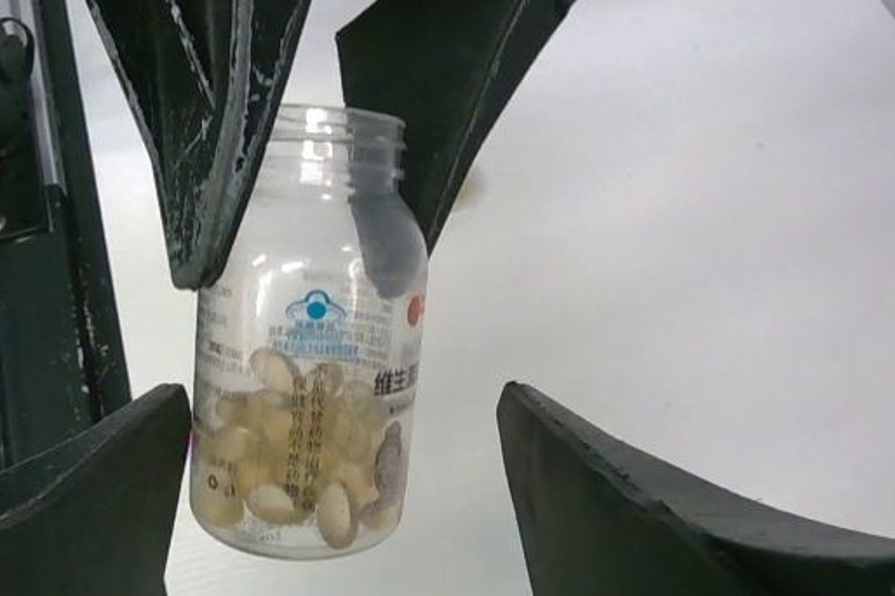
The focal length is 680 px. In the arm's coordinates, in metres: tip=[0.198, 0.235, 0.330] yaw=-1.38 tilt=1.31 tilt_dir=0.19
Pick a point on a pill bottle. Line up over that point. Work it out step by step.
Pill bottle: pixel (312, 312)
Spot straight below the gripper: (343, 398)
Offset right in the picture ≈ -0.005 m
Offset up in the picture ≈ 0.010 m
Picture right, in the arm's axes = (cos(yaw), sin(yaw)) = (cos(-1.38), sin(-1.38)) = (0.190, -0.982)
Picture up, in the arm's axes = (-sin(yaw), cos(yaw)) = (0.982, 0.190)
Move = offset right * picture right + offset up * picture up = -0.005 * (0.190, -0.982) + 0.010 * (0.982, 0.190) = (0.009, 0.007) m
New position = tip + move = (0.198, 0.235) + (0.009, 0.007) = (0.207, 0.242) m
Length of the move = sqrt(0.009^2 + 0.007^2) = 0.011 m
Already lined up (within 0.02 m)? 0.011 < 0.02, so yes
